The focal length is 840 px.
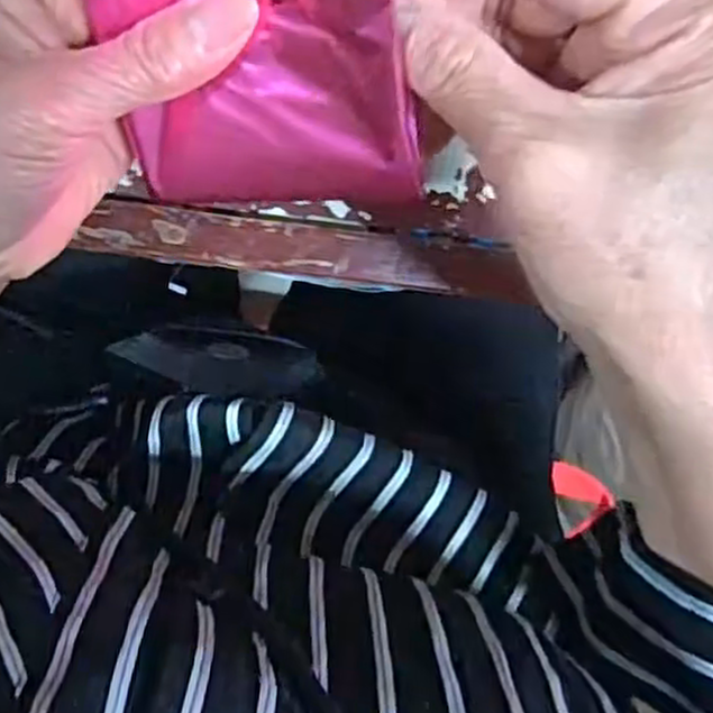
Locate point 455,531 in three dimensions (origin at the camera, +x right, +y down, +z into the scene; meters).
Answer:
(0.037, 0.070, 0.372)

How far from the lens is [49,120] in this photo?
214mm

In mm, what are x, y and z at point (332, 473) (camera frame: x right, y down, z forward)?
(-12, 46, 352)

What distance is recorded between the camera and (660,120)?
21.1cm

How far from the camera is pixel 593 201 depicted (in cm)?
21.3

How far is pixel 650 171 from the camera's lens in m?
0.210

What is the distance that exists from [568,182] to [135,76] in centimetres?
11.6

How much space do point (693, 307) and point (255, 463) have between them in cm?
17.9

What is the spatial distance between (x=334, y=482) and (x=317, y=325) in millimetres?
184

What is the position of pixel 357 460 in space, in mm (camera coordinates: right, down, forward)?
(-2, 41, 356)

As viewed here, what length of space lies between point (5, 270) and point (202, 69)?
0.295 ft

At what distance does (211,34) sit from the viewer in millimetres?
224

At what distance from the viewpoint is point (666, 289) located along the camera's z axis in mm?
218

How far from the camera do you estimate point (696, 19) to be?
0.204 metres

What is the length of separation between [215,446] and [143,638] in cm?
12.5

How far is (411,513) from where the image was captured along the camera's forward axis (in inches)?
14.31

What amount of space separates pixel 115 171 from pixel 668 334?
0.558 ft

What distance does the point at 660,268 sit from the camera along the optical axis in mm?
216
